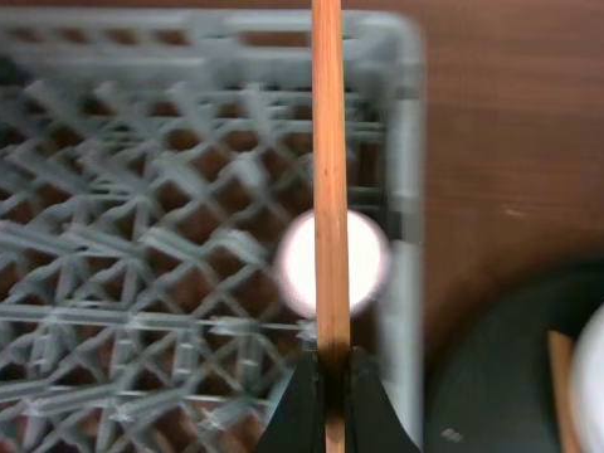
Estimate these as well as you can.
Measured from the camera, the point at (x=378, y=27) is 286 millimetres away.
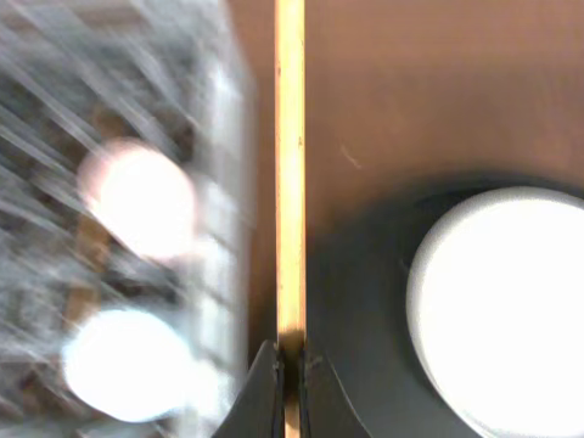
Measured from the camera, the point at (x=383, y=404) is 295 millimetres away.
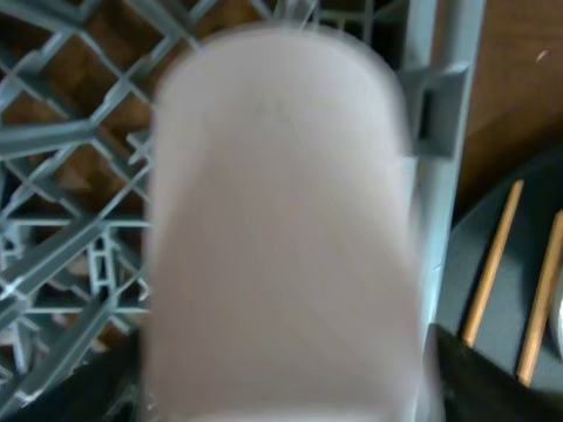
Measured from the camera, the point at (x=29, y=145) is 153 millimetres away.
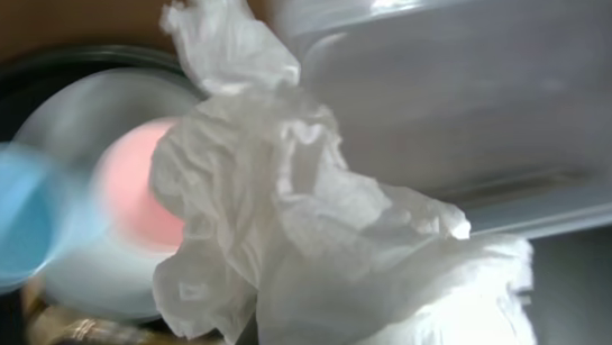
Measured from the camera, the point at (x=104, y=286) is 287 millimetres away.
